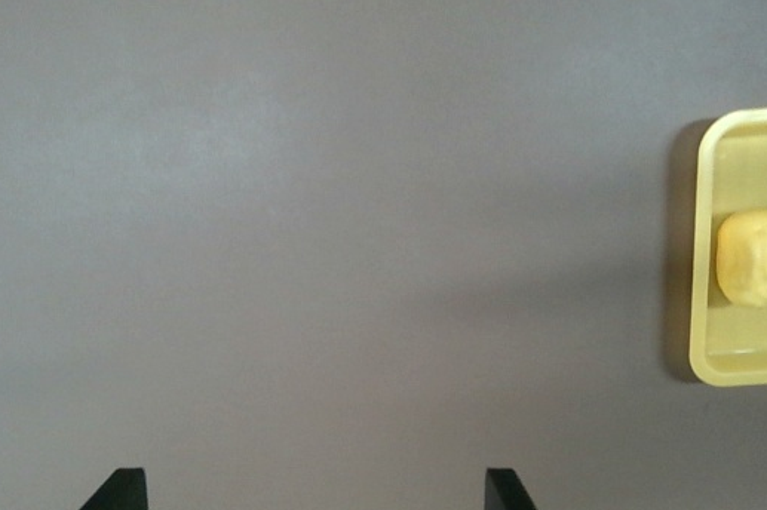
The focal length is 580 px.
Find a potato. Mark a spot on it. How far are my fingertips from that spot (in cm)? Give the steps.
Where the fingertips would meet: at (317, 506), depth ≈ 16.4 cm
Potato: at (755, 257), depth ≈ 52.0 cm
Forward = object depth − fingertip depth = 52.0 − 16.4 = 35.6 cm
Right of the fingertips ≈ 37.8 cm
Down from the fingertips ≈ -9.2 cm
Total distance = √(forward² + right² + down²) = √(35.6² + 37.8² + (-9.2)²) = 52.7 cm
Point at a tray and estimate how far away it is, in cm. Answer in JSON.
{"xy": [705, 224], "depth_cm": 53.1}
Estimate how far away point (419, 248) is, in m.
0.569
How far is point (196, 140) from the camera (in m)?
0.560
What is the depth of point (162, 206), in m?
0.575
